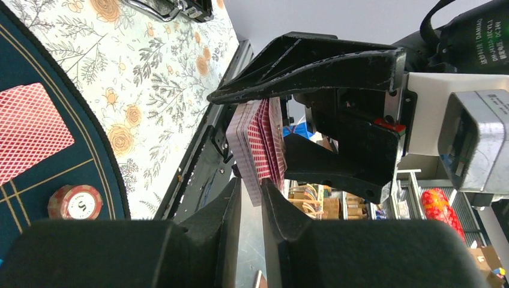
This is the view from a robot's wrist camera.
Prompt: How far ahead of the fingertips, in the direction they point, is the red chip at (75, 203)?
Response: 3.2 centimeters

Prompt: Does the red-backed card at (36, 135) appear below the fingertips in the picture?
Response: no

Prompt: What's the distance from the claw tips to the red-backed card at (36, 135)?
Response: 21.4 centimeters

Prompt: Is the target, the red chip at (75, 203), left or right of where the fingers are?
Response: left

